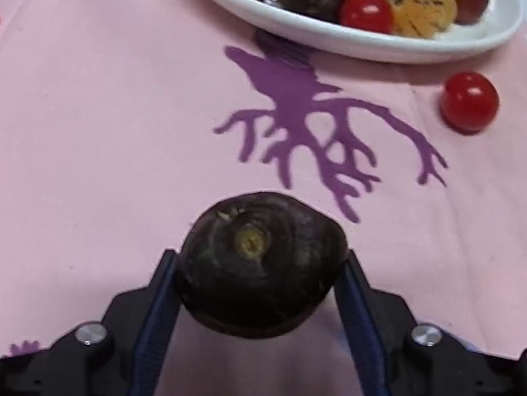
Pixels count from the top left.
<question>If arms enter from the left and right edges of the photo and the nearer arm always does the grasp, should the right arm take the tomato at (x=469, y=104)?
A) yes
B) no</question>
<answer>A</answer>
<question>A lid slides in horizontally and hides the tomato at (x=469, y=104) only after hiding the dark purple fruit at (x=258, y=260). From which side of the image does it enter: left or right?
A) right
B) left</question>
<answer>B</answer>
<question>With y measured downward from the top of the image, whose center has the higher y number, the dark purple fruit at (x=258, y=260) or the tomato at (x=469, y=104)?
A) the tomato
B) the dark purple fruit</question>
<answer>B</answer>
<question>If the picture were flipped upside down, would the dark purple fruit at (x=258, y=260) be below the tomato at (x=469, y=104)?
A) yes
B) no</question>
<answer>B</answer>
